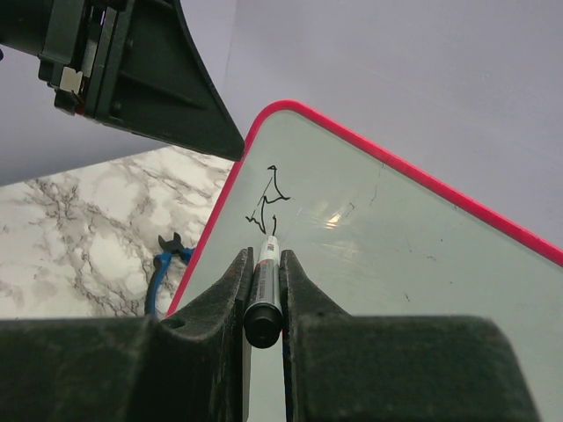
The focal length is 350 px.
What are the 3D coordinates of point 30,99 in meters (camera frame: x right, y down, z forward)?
(-0.356, -0.160, 0.477)

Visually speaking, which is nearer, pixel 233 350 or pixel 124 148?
pixel 233 350

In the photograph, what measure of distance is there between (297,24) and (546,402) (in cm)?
62.1

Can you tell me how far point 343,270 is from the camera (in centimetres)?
19.4

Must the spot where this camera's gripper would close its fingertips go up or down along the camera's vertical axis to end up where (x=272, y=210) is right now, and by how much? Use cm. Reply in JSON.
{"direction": "up", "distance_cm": 2.1}

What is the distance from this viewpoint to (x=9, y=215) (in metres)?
0.434

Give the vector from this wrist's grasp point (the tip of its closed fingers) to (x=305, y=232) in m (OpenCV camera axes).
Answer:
(0.018, -0.008, 0.055)

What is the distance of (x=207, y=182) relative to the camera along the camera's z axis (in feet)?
1.985

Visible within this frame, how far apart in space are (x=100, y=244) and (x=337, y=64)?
1.513ft

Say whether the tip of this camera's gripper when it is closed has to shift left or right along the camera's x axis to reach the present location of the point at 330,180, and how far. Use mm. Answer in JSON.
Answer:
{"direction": "right", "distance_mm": 32}

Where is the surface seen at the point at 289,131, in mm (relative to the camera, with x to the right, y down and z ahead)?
(3, -49, 204)

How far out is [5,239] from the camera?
0.406 metres

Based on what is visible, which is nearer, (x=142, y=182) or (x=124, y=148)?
(x=142, y=182)

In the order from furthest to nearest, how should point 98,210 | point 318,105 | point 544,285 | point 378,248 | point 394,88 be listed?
1. point 318,105
2. point 394,88
3. point 98,210
4. point 378,248
5. point 544,285

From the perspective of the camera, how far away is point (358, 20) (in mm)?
539

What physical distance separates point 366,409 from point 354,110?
60.4 centimetres

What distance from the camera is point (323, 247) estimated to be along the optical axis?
199mm

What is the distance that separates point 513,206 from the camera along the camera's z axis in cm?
48.8

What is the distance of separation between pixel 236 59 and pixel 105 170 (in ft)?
1.141

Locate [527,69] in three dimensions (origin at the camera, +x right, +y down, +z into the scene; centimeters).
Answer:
(30.9, -18.3, 43.3)

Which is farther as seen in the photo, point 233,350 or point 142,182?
point 142,182

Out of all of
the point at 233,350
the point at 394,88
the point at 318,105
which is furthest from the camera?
the point at 318,105

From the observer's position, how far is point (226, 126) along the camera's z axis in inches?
7.80

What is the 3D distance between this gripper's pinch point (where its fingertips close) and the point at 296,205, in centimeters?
6.3

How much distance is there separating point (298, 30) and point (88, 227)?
47.0 centimetres

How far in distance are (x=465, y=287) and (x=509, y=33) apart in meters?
0.427

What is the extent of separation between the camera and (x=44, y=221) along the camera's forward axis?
441 millimetres
